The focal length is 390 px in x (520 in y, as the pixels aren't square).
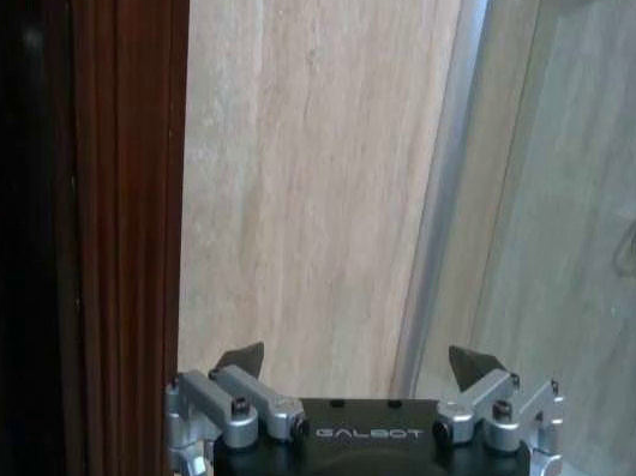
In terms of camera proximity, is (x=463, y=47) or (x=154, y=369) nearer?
(x=154, y=369)

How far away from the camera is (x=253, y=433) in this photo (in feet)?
0.440

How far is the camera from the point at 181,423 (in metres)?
0.159

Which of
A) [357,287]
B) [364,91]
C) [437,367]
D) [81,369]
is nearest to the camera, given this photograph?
[81,369]

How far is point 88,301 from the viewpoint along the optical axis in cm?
28.6

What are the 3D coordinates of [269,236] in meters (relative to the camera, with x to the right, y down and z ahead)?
(-0.051, -0.001, 0.417)

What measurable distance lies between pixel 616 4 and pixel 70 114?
66.9 cm

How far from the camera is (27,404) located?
0.344 m

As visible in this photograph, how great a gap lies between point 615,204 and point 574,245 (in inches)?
2.75

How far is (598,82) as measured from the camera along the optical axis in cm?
55.3

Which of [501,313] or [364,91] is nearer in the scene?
[364,91]

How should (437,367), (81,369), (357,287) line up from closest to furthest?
(81,369)
(357,287)
(437,367)

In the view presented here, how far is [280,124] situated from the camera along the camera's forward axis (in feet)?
1.270

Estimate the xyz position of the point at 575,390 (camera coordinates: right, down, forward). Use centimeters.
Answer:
(41.2, 18.3, 61.1)

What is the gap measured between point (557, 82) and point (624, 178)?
0.468 feet

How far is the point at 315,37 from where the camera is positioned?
1.289 feet

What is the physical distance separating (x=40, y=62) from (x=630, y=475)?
800 mm

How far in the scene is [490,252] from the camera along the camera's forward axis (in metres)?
0.667

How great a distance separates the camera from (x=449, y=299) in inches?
28.20

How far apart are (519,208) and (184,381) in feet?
2.023

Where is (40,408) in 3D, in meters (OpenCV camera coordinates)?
(-0.227, 0.105, 0.336)

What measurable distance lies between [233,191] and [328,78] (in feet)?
0.470

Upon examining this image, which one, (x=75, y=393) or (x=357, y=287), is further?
(x=357, y=287)
